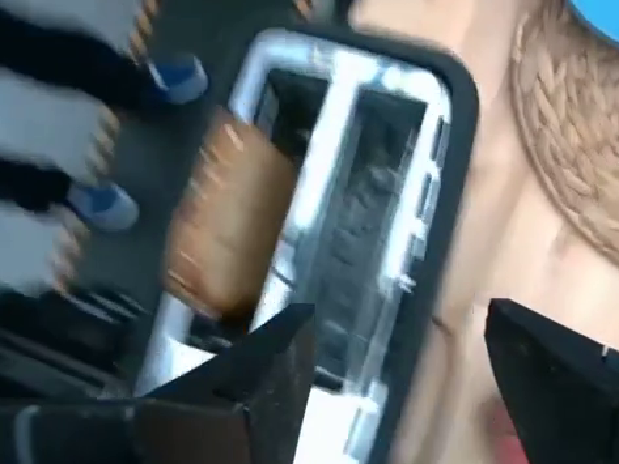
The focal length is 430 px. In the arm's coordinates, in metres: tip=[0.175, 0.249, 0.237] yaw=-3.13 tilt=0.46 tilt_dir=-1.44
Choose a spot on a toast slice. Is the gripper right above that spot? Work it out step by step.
Toast slice: at (219, 216)
Going straight down, the gripper lands at: (400, 298)
Error right in the picture ~ -0.072 m
Error up in the picture ~ 0.032 m
Picture right, in the arm's axes = (cos(yaw), sin(yaw)) = (cos(-3.13), sin(-3.13)) = (-1.000, -0.012)
Picture up, in the arm's axes = (-sin(yaw), cos(yaw)) = (0.012, -1.000)
Move = error right * picture right + error up * picture up = -0.072 * (-1.000, -0.012) + 0.032 * (0.012, -1.000) = (0.072, -0.031) m
New position = tip + move = (0.175, 0.249) + (0.072, -0.031) = (0.247, 0.218) m
Distance to move = sqrt(0.072**2 + (-0.031)**2) = 0.078 m
Lined up (within 0.02 m)? 0.078 >= 0.02, so no
